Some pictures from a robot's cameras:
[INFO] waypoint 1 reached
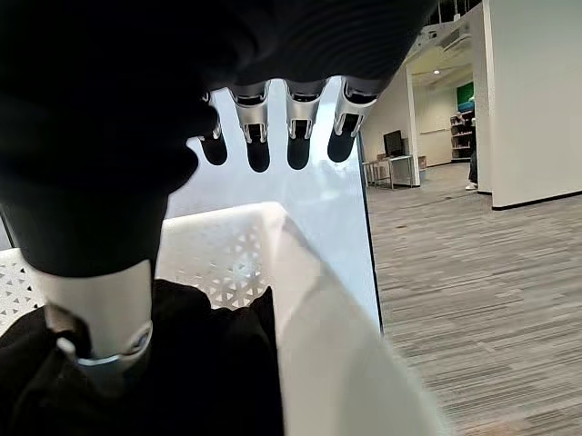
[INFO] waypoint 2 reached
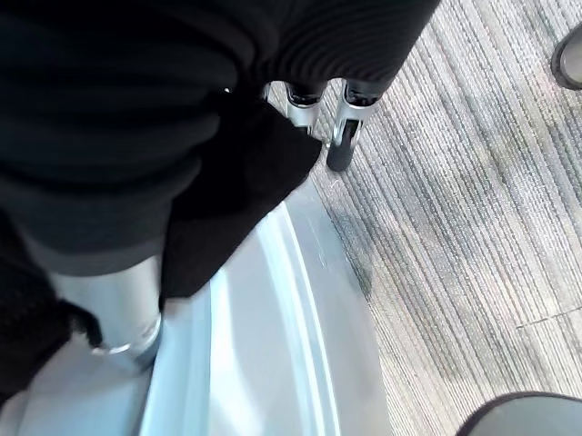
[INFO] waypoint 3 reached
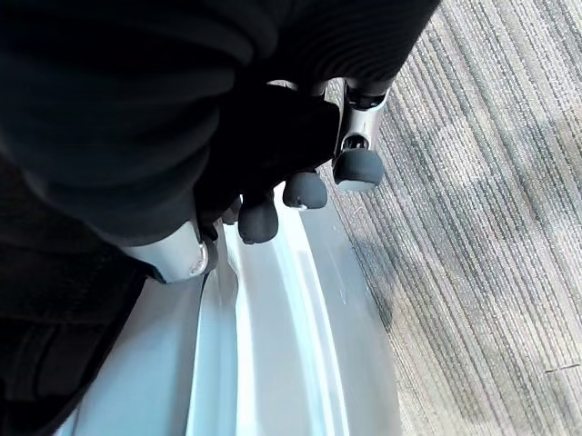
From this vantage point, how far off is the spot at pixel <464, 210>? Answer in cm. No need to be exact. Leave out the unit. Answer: 32
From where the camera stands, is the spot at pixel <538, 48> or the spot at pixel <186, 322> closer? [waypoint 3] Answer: spot at pixel <186, 322>
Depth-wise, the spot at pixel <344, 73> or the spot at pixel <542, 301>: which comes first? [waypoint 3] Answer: spot at pixel <344, 73>
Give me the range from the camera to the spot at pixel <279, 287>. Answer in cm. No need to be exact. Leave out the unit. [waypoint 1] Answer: 13
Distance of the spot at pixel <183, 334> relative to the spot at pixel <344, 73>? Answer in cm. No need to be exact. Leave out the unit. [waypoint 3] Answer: 11
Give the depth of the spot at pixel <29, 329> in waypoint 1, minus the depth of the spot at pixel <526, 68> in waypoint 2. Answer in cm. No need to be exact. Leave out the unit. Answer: -19
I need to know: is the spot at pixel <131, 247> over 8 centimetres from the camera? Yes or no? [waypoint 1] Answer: no
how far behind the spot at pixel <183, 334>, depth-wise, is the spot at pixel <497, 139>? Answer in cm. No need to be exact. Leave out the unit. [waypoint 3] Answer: 18
